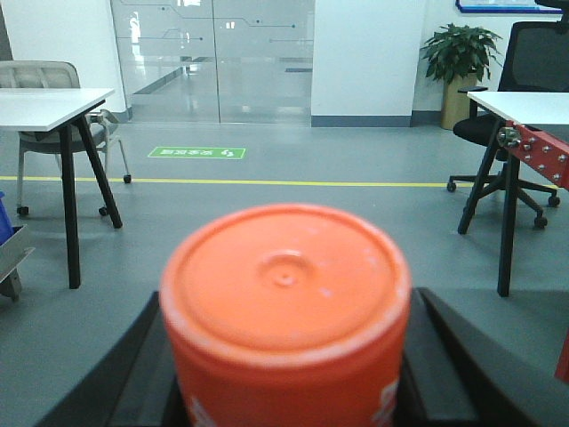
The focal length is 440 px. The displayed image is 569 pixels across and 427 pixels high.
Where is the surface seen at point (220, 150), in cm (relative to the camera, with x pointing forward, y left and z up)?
(360.5, 51.8, 39.3)

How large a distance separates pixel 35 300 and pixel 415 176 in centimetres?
240.8

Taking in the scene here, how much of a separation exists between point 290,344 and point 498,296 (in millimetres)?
2042

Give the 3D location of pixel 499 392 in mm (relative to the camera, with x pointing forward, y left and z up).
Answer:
(67, -32, -29)

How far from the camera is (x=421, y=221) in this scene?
2485 mm

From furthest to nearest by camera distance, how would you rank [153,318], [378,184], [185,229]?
[378,184]
[185,229]
[153,318]

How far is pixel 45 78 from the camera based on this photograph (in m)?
2.211

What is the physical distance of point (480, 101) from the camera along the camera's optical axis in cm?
203.4

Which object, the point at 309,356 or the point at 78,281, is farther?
the point at 78,281

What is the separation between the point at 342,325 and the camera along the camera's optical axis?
0.229ft

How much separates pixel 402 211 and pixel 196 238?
261.1 centimetres

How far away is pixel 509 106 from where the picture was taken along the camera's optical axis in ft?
6.074

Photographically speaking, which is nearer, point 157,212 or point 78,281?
point 78,281

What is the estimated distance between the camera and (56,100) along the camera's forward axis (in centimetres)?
198.8

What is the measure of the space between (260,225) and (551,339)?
189.6 cm

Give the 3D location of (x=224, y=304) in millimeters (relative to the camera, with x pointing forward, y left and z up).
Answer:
(74, 10, -18)

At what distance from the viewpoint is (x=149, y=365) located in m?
0.082

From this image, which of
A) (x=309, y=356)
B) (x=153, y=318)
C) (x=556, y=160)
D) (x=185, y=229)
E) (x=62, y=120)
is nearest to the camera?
(x=309, y=356)

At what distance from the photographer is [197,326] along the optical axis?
7.0cm

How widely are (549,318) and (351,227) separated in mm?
1997

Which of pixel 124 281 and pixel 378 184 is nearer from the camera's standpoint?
pixel 124 281

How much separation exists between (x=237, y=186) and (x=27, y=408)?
180.0cm

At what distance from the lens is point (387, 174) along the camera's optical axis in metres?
3.139
